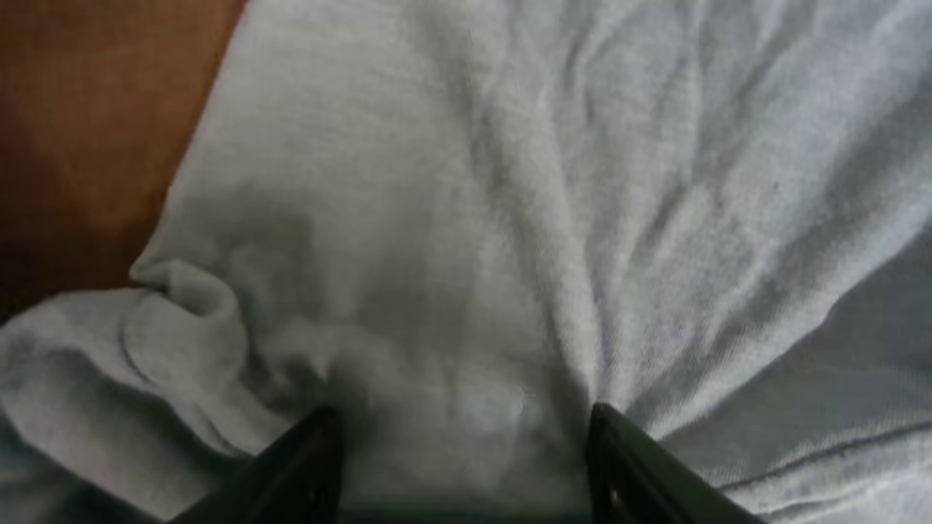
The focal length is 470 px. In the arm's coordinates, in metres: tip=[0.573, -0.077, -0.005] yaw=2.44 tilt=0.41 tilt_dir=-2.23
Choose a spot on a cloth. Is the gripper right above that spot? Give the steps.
Cloth: pixel (535, 208)
Going straight down, the gripper lands at: (463, 430)
Offset right in the image: about 0.013 m
Offset up in the image: about 0.045 m
Image right, in the arm's axes = (cos(yaw), sin(yaw)) = (cos(2.44), sin(2.44)) = (-0.764, 0.645)
Image up, in the arm's axes = (-sin(yaw), cos(yaw)) = (-0.645, -0.764)
Move = offset right * image right + offset up * image up = 0.013 * (-0.764, 0.645) + 0.045 * (-0.645, -0.764) = (-0.039, -0.026) m
New position = tip + move = (0.573, -0.077) + (-0.039, -0.026) = (0.534, -0.103) m
Distance to move = sqrt((-0.039)^2 + (-0.026)^2) = 0.047 m
Lined up (within 0.02 m)? 0.047 >= 0.02, so no
